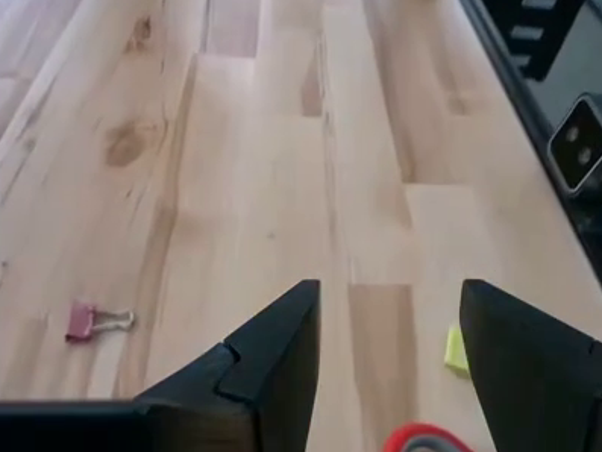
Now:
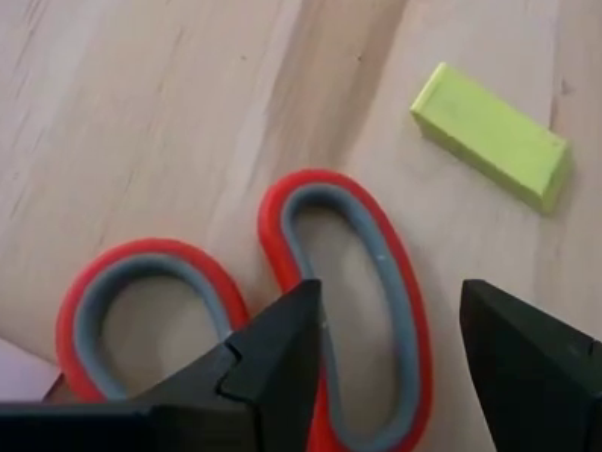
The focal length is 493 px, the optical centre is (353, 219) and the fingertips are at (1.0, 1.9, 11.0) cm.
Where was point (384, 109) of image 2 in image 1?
[426, 365]
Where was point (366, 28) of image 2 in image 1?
[395, 315]
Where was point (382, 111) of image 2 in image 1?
[425, 366]
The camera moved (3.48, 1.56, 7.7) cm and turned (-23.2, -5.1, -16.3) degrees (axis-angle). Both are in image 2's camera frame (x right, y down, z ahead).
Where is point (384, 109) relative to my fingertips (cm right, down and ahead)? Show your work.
Match in image 1: (426, 365)
Lens distortion: small
With the camera's turn undone = (426, 365) rotated by (23.2, 5.1, 16.3) degrees = (452, 185)
Parallax in y = 185 − 109 = 76 px
Pixels from centre = 185 − 219 = -34 px
Depth = (focal length × move down − pixels from centre × move ahead) ÷ parallax = (493 × 1.56 − (-34) × 7.7) ÷ 76 = (769.08 − (-261.8)) ÷ 76 = 1030.88 ÷ 76 = 13.6 cm
Right of the camera = (x − centre x) × depth ÷ focal length = (384 − 353) × 13.6 ÷ 493 = 0.9 cm
Down from the camera = (y − centre y) × depth ÷ focal length = (109 − 219) × 13.6 ÷ 493 = -3.0 cm
Offset = (right, down, depth) − fingertips = (0.9, -3.0, 13.6) − (1.0, 1.9, 11.0) = (-0.1, -4.9, 2.6) cm
Between the fingers? no
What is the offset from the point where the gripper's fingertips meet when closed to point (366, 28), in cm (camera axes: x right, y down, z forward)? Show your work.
Match in image 1: (395, 315)
Lens distortion: small
With the camera's turn undone = (395, 315) rotated by (23.2, 5.1, 16.3) degrees = (439, 130)
Parallax in y = 130 − 28 = 102 px
Pixels from centre = 130 − 219 = -89 px
Depth = (focal length × move down − pixels from centre × move ahead) ÷ parallax = (493 × 1.56 − (-89) × 7.7) ÷ 102 = (769.08 − (-685.3)) ÷ 102 = 1454.38 ÷ 102 = 14.3 cm
Right of the camera = (x − centre x) × depth ÷ focal length = (366 − 353) × 14.3 ÷ 493 = 0.4 cm
Down from the camera = (y − centre y) × depth ÷ focal length = (28 − 219) × 14.3 ÷ 493 = -5.5 cm
Offset = (right, down, depth) − fingertips = (0.4, -5.5, 14.3) − (1.0, 1.9, 11.0) = (-0.6, -7.4, 3.3) cm
Between the fingers? no
